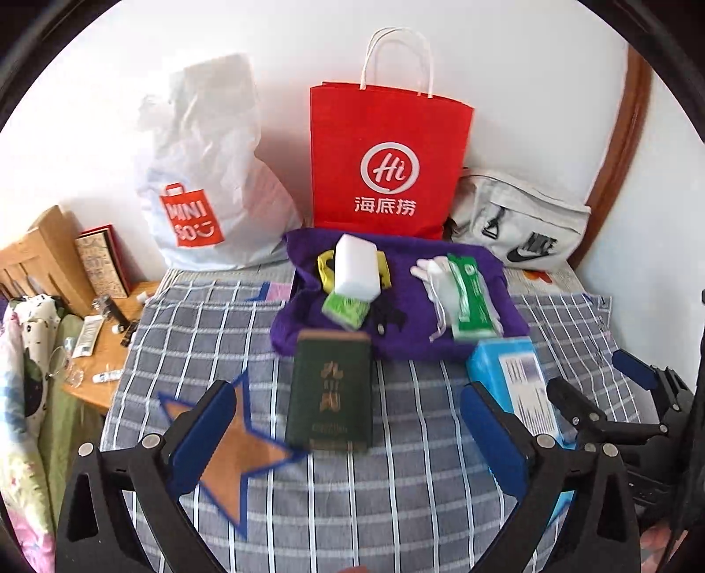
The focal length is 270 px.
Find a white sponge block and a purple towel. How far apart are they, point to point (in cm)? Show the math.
White sponge block: at (356, 255), depth ≈ 33.8 cm
Purple towel: at (304, 243), depth ≈ 40.9 cm
Difference across the image ≈ 8.5 cm
Depth difference = 40.9 − 33.8 = 7.1 cm
Total distance = √(difference across the image² + depth difference²) = √(8.5² + 7.1²) = 11.1 cm
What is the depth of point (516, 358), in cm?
27.9
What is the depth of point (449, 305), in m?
0.36
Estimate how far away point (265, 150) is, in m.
0.41
